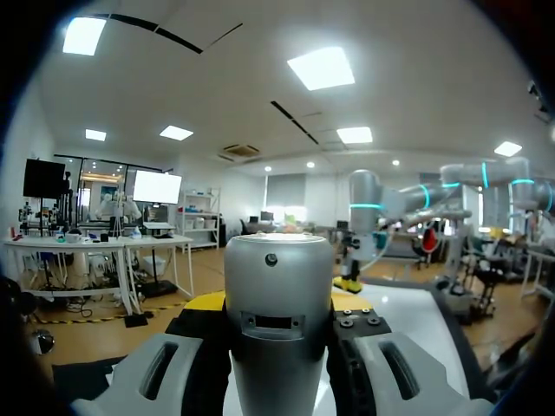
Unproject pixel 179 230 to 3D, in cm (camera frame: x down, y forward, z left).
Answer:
(43.4, 422.9, 265.9)

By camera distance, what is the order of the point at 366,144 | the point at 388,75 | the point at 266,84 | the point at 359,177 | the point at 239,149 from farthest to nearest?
1. the point at 239,149
2. the point at 366,144
3. the point at 266,84
4. the point at 388,75
5. the point at 359,177

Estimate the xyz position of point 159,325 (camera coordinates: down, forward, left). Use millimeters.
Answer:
(1022, 1173, 1124)

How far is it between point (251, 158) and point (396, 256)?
4.522 m

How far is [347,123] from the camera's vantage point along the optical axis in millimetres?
2717

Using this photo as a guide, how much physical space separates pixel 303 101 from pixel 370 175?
2275 mm

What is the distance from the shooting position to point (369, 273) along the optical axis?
3081 millimetres

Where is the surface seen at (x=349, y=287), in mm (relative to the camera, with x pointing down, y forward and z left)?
(249, 562, -232)

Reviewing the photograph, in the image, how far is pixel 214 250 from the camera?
469.8 centimetres

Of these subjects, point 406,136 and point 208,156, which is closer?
point 406,136

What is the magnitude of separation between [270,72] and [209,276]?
10.026ft

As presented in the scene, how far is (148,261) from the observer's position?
2235 millimetres

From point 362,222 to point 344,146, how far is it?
12.203ft

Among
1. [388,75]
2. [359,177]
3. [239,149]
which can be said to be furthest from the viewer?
[239,149]

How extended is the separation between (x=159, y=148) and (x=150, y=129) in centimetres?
117.5

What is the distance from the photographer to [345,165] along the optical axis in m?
4.649

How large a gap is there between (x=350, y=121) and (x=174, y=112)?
2.937m

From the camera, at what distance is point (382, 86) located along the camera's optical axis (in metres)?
1.593

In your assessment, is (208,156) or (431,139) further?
(208,156)

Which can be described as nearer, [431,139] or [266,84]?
[266,84]

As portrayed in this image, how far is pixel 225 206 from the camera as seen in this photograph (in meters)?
5.564

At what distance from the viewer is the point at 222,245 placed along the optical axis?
5185 millimetres

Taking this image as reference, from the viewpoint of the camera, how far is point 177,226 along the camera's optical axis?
4.260 meters
